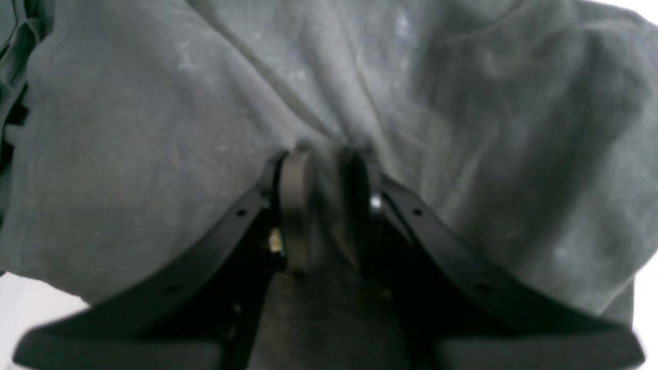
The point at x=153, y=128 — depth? Approx. 11.4 cm
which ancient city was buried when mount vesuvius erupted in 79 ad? pompeii was buried by the eruption, along with nearby towns like herculaneum.
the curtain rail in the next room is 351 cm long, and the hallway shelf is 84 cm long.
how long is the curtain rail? 351 cm
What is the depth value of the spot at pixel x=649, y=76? Approx. 9.2 cm
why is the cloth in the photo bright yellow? it isn't bright yellow, the cloth is a dark grey.
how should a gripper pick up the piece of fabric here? pinch a fold and lift gently
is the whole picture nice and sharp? no, it's a bit soft and blurry
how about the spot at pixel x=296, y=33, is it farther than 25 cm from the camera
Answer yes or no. No
